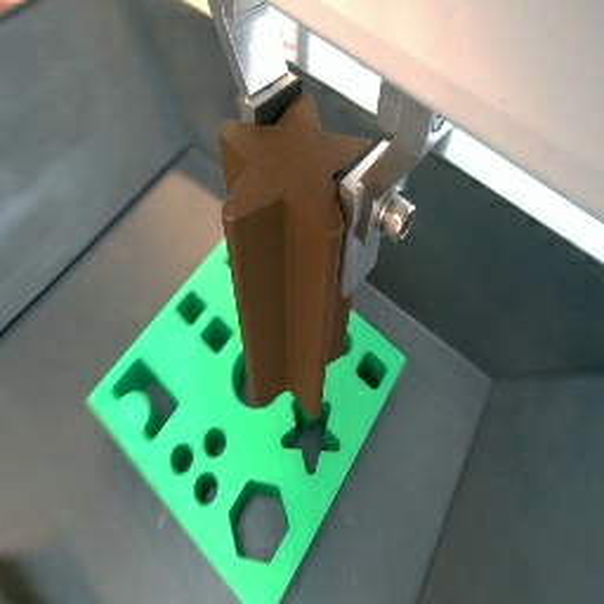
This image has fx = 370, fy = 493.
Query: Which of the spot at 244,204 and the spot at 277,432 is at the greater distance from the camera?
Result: The spot at 277,432.
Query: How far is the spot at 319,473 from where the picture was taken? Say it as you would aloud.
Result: Thirty-four centimetres.
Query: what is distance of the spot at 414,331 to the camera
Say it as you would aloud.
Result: Forty-six centimetres.
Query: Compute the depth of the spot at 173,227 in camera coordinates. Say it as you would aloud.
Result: Fifty-one centimetres.
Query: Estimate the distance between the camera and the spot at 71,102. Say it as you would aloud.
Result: Forty-eight centimetres.
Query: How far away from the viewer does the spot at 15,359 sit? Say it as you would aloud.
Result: Forty-two centimetres.
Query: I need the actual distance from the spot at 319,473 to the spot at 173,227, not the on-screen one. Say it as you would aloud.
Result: Thirty-two centimetres.
